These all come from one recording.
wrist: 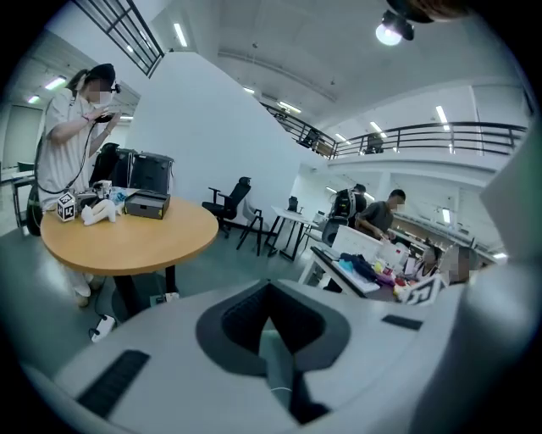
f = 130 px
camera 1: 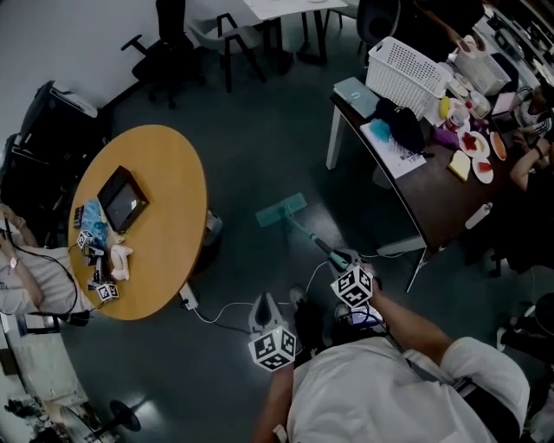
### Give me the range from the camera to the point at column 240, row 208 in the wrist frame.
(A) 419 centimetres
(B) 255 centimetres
(B)

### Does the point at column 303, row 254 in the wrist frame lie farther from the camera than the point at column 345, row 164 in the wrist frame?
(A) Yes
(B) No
(B)

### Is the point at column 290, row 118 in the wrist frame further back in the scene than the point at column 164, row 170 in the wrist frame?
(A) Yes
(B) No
(A)

